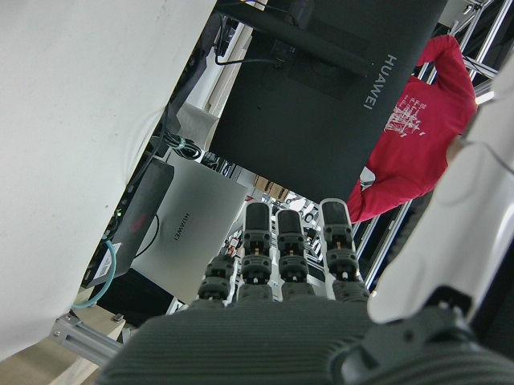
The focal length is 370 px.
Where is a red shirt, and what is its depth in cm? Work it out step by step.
Location: (409, 136)
Edges: (381, 214), (462, 55)
Apparent size = √((462 − 381)² + (214 − 55)²) = 178 px
True size ≈ 59.7 cm
Depth = focal length × true size ÷ apparent size = 370 × 59.7 ÷ 178 = 124.1 cm
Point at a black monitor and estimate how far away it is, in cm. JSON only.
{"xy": [321, 89], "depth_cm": 71.5}
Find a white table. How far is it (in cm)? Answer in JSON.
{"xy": [73, 136], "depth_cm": 37.4}
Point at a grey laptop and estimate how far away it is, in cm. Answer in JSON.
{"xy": [189, 225], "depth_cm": 87.0}
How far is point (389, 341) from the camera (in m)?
0.075
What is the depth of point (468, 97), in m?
1.274
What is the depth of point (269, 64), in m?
0.732
